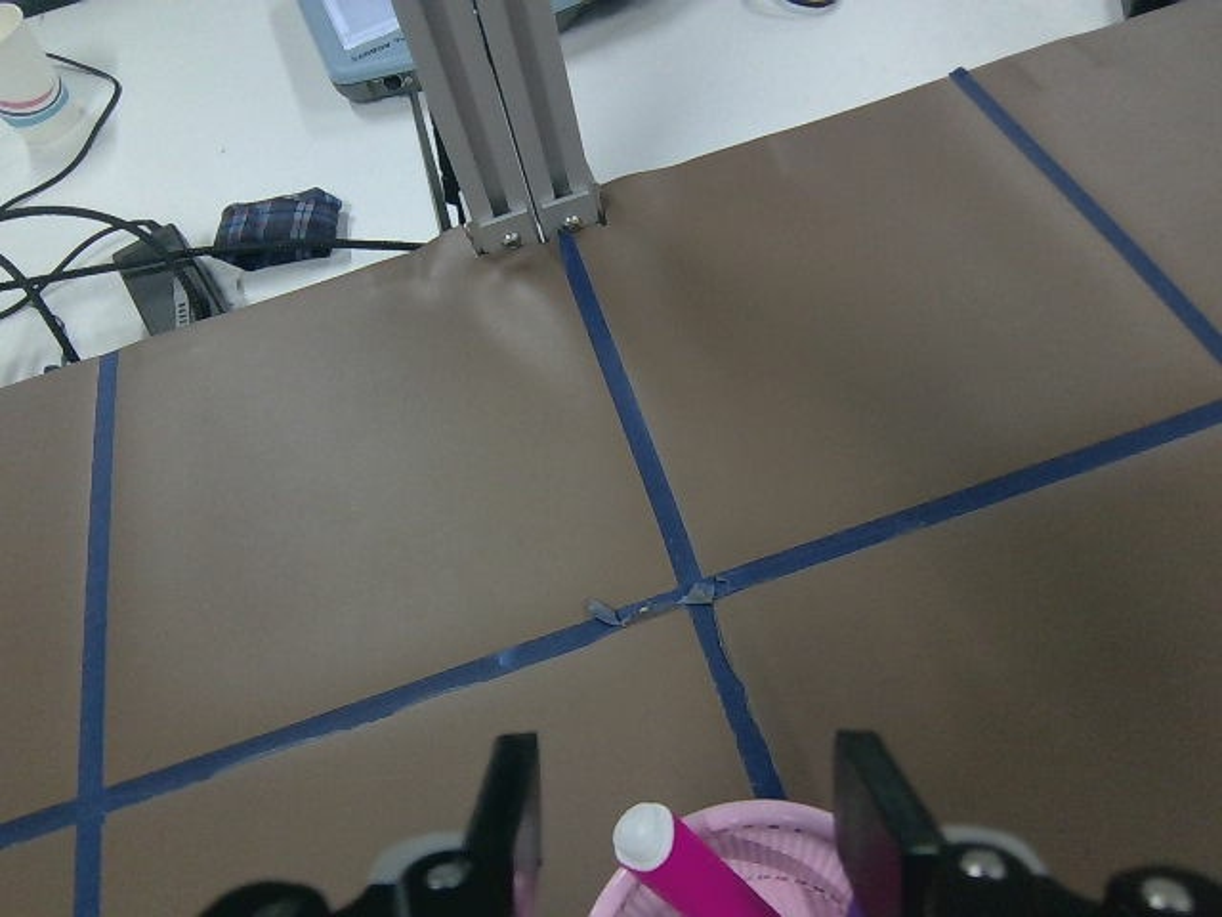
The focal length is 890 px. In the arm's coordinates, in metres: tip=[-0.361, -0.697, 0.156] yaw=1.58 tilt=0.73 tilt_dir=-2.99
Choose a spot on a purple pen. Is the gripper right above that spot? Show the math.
Purple pen: at (659, 849)
Going straight down, the gripper lands at: (701, 838)
Error right in the image ~ -0.008 m
Error up in the image ~ -0.003 m
Image right, in the arm's axes = (cos(yaw), sin(yaw)) = (cos(1.58), sin(1.58)) = (-0.009, 1.000)
Image up, in the arm's axes = (-sin(yaw), cos(yaw)) = (-1.000, -0.009)
Move = error right * image right + error up * image up = -0.008 * (-0.009, 1.000) + (-0.003) * (-1.000, -0.009) = (0.003, -0.008) m
Goal = tip + move = (-0.361, -0.697) + (0.003, -0.008) = (-0.358, -0.705) m
Length of the move = sqrt(0.003**2 + (-0.008)**2) = 0.009 m
Lined up (within 0.02 m)? 0.009 < 0.02, so yes
